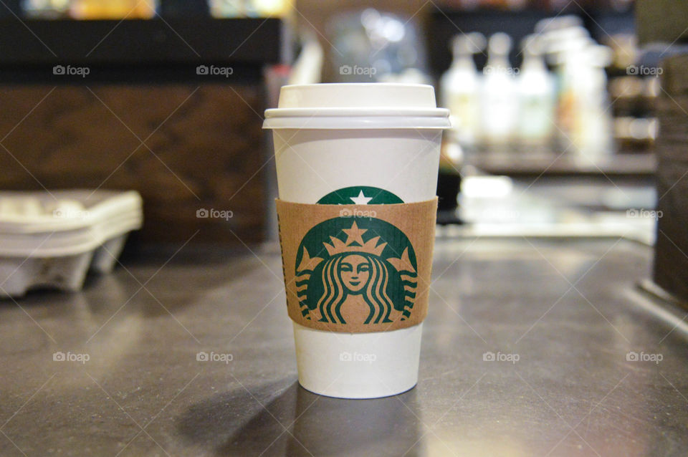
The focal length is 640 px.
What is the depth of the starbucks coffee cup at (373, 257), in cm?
75.6
